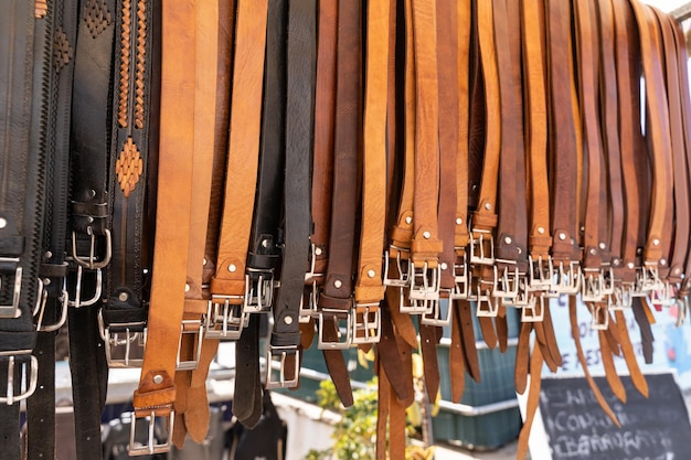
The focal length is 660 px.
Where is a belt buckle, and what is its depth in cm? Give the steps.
Position in the image: (123, 342)
Edge pixels: (98, 311), (140, 366)
Span in the image = sqrt((140 - 98)^2 + (366 - 311)^2) = 69 px
Actual span ≈ 6.3 cm
Depth = focal length * actual span / span in the image = 660 * 6.3 / 69 = 60.3 cm
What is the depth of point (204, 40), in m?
0.636
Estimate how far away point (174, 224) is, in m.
0.605
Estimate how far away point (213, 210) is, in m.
0.657
